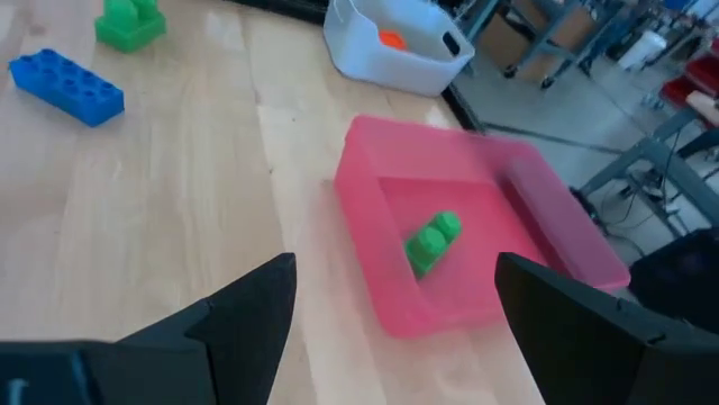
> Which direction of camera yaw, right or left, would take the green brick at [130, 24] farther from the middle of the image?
right
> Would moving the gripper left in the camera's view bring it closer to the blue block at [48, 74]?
yes
